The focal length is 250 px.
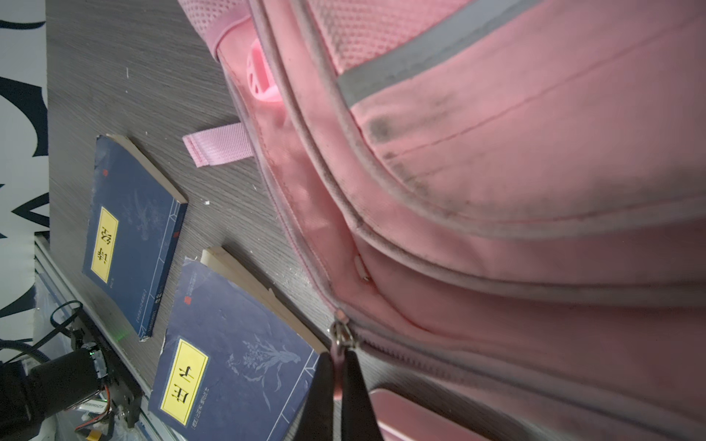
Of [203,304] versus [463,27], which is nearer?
[463,27]

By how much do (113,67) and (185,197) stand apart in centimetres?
18.3

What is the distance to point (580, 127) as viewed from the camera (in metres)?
0.064

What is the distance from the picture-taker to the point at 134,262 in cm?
28.1

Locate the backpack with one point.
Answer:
(535, 190)

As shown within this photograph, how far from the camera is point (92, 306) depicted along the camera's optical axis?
1.256 feet

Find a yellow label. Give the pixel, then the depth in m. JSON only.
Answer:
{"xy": [185, 382], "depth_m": 0.231}

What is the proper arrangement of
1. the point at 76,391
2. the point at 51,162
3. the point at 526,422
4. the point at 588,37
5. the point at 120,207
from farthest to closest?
the point at 51,162
the point at 76,391
the point at 120,207
the point at 526,422
the point at 588,37

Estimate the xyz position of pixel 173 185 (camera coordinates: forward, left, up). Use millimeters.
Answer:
(247, 165, 34)

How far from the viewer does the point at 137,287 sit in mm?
285

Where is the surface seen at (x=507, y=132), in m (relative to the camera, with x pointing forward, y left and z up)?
(0.070, -0.048, 0.024)

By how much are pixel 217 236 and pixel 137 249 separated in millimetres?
127

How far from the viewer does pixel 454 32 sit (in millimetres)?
69

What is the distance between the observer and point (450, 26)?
0.225 feet

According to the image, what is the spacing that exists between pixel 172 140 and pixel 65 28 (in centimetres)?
27.9

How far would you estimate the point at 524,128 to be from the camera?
6.8 cm

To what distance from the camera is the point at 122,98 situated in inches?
10.89

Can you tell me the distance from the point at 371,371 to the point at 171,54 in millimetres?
301

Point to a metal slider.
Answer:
(341, 333)

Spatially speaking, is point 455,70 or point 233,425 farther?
point 233,425
